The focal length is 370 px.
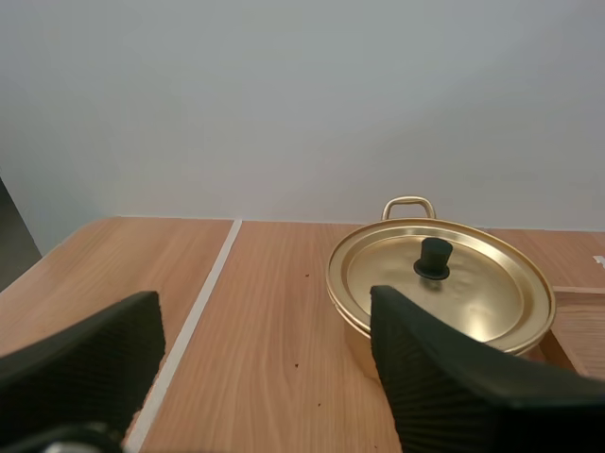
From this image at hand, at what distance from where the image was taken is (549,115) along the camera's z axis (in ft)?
1.34

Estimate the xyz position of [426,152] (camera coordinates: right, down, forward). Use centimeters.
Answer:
(14.2, -8.9, 44.5)

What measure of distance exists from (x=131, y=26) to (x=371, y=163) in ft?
1.03

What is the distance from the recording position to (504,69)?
39.0 centimetres

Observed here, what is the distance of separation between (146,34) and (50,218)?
1.058 feet

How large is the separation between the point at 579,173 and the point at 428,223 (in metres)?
0.24

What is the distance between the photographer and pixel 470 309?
0.26m

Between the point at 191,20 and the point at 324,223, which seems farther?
the point at 324,223

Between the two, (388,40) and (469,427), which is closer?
(469,427)

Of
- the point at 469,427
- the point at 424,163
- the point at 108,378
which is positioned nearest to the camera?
the point at 469,427

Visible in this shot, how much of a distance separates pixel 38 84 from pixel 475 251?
20.79 inches

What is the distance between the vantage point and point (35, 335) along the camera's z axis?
0.34m

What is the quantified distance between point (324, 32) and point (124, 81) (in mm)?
243

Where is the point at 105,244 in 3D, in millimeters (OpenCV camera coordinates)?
(-264, 25, 474)

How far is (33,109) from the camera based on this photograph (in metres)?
0.46

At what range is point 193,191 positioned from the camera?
19.85 inches

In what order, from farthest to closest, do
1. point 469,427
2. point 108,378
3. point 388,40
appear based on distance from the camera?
point 388,40, point 108,378, point 469,427

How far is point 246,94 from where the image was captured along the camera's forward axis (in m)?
0.43

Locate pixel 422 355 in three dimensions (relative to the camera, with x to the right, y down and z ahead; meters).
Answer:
(0.024, 0.028, 0.078)

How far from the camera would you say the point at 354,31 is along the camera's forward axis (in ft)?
1.26

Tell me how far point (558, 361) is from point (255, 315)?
26.1cm

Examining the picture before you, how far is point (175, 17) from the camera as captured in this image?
39.1 cm

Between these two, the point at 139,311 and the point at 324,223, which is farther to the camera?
the point at 324,223
